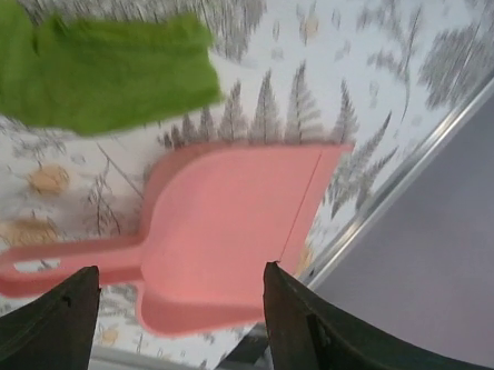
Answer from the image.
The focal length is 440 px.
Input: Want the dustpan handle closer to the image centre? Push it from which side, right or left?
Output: Left.
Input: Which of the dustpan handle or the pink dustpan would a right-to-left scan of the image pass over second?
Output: The dustpan handle.
